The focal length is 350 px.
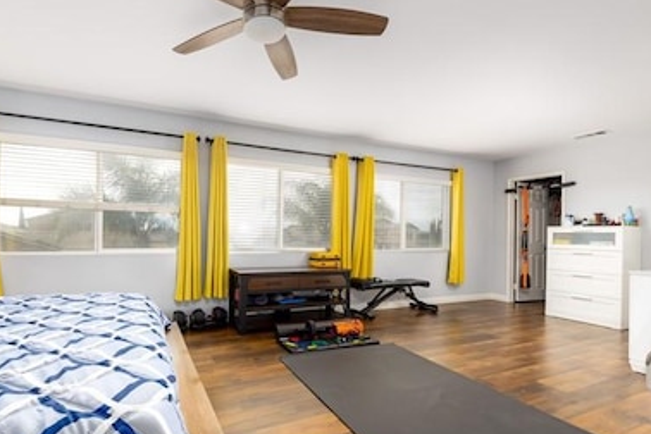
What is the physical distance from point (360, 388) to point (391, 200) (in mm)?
3525

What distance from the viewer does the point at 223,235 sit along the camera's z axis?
3.87 meters

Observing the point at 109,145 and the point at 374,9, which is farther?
the point at 109,145

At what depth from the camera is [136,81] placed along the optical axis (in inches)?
115

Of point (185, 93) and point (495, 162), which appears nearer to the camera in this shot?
point (185, 93)

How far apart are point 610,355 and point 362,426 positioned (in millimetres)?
2830

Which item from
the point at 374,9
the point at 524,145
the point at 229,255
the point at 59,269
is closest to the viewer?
the point at 374,9

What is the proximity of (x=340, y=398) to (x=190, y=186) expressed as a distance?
263cm

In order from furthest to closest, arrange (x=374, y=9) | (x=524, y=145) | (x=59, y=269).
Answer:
(x=524, y=145) → (x=59, y=269) → (x=374, y=9)

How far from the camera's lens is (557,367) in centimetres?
319

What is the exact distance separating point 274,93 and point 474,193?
4.14 meters

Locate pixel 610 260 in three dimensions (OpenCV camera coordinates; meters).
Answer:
(3.26, 0.58, 5.01)

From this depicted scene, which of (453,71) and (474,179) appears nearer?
(453,71)

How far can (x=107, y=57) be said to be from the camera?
250cm

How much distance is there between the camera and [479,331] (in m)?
4.23

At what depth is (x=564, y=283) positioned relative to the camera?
5365mm

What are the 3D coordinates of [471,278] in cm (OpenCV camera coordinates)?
(220, 104, 629)

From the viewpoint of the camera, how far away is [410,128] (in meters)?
4.69

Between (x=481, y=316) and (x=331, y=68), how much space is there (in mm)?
3800

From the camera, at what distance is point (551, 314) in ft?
17.8

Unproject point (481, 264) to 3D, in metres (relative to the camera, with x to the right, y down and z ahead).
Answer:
(2.39, 0.83, 6.41)

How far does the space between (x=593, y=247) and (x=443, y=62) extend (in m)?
3.57

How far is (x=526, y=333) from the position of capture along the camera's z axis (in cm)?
430
